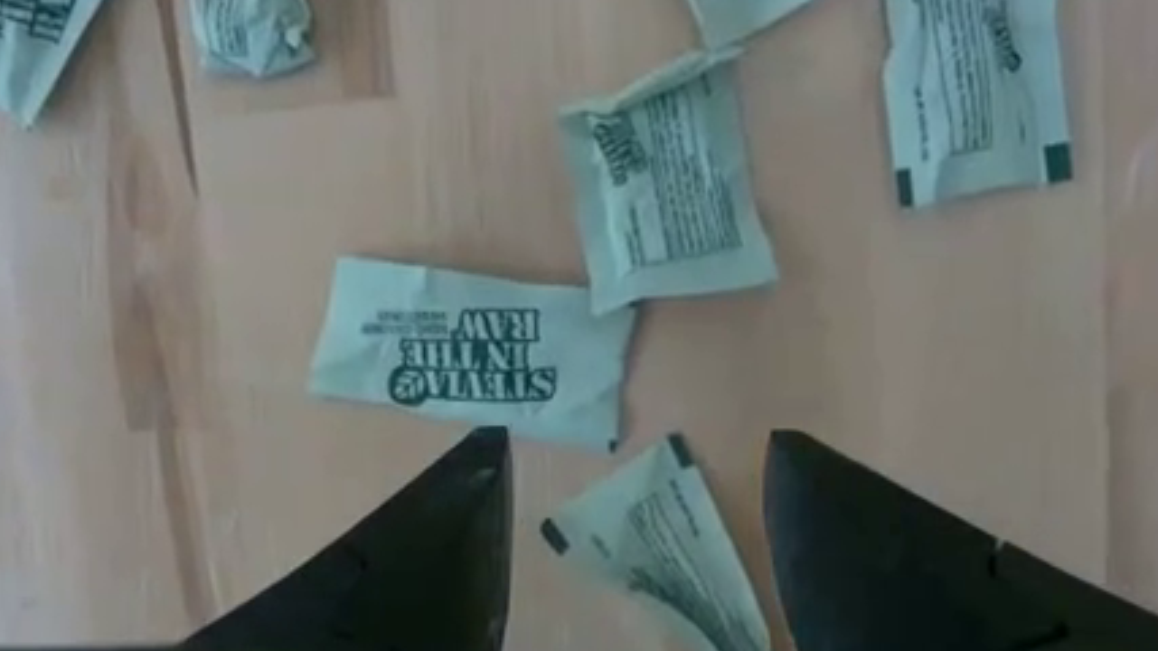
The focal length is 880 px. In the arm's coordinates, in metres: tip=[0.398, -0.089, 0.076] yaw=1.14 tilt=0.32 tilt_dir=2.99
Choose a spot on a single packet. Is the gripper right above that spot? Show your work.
Single packet: pixel (668, 565)
Spot straight below the gripper: (644, 400)
Error right in the image ≈ 0.004 m
Error up in the image ≈ -0.032 m
Image right, in the arm's axes = (cos(yaw), sin(yaw)) = (cos(1.14), sin(1.14)) = (0.418, 0.909)
Image up, in the arm's axes = (-sin(yaw), cos(yaw)) = (-0.909, 0.418)
Move = error right · image right + error up · image up = 0.004 · (0.418, 0.909) + (-0.032) · (-0.909, 0.418) = (0.031, -0.010) m
New position = tip + move = (0.398, -0.089) + (0.031, -0.010) = (0.429, -0.099) m
Distance to move = √(0.031² + (-0.010)²) = 0.033 m
Lined up (within 0.02 m)? 0.033 ≥ 0.02, so no
